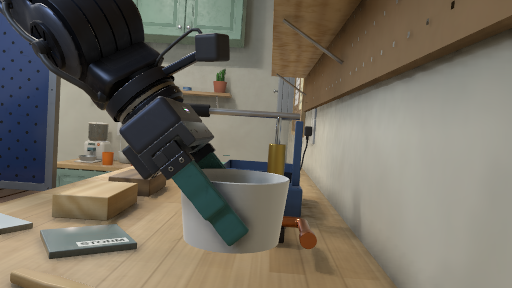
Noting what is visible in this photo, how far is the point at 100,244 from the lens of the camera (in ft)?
1.602

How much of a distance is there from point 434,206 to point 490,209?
0.090 m

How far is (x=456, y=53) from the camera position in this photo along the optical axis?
13.24 inches

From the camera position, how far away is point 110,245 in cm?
48.8

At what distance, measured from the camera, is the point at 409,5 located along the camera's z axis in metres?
0.416

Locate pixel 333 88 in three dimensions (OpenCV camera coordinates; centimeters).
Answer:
(17.3, -12.4, 89.5)

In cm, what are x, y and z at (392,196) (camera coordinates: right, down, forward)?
(16.4, 6.3, 48.0)

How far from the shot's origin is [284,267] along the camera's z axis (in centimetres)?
47.6

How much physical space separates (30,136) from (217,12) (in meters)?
2.007

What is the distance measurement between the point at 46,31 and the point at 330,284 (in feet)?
1.209

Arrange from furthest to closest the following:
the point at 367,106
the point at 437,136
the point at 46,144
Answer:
the point at 46,144 → the point at 367,106 → the point at 437,136

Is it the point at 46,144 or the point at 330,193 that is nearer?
the point at 330,193

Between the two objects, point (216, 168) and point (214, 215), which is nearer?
point (214, 215)

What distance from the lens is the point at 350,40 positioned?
731 millimetres

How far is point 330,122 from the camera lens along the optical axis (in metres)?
1.012

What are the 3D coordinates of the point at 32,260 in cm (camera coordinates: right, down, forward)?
(-24.9, 13.0, 44.5)

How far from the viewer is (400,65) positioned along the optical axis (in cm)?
43.2

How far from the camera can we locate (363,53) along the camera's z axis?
61.6cm

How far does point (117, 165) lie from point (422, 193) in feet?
8.961

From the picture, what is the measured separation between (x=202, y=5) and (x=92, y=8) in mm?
2699

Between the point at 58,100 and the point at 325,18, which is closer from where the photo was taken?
the point at 325,18

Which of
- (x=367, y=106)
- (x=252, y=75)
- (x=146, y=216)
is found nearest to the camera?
(x=367, y=106)

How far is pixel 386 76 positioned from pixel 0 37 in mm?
1102
